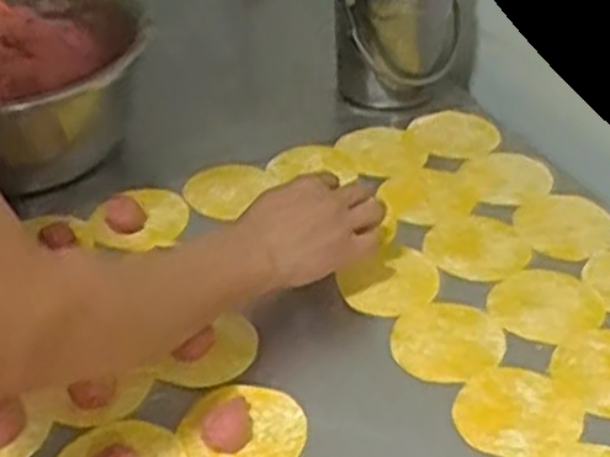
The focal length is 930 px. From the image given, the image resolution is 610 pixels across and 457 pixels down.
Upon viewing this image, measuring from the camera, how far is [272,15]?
4.134 feet

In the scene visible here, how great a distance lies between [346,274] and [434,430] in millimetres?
151

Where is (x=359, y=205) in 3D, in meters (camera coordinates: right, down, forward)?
(0.041, -0.018, 0.706)

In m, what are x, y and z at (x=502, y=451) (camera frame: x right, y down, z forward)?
(0.131, 0.148, 0.623)

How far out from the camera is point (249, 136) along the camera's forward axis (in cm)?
106.6

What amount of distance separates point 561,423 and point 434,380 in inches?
3.56

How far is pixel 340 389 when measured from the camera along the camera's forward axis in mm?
666

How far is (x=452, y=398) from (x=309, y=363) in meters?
0.11

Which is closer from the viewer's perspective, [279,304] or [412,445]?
[412,445]

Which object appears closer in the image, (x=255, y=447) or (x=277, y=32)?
(x=255, y=447)

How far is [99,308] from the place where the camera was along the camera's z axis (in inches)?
19.43

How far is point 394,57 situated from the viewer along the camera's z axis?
0.92 meters

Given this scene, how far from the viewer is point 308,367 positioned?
68.3cm

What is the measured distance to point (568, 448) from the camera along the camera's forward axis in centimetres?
61.9

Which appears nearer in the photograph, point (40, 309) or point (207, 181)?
point (40, 309)

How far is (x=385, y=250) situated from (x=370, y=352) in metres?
0.10

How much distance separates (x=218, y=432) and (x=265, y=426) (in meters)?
0.03

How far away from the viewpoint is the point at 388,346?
2.278 feet

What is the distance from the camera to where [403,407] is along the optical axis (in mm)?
652

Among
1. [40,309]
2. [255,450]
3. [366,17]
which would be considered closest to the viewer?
[40,309]

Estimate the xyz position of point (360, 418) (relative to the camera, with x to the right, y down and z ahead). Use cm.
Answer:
(3.8, 13.1, 64.5)

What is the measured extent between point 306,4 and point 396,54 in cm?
39.3

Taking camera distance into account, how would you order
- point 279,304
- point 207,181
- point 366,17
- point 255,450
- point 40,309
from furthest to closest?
point 366,17 > point 207,181 > point 279,304 > point 255,450 > point 40,309
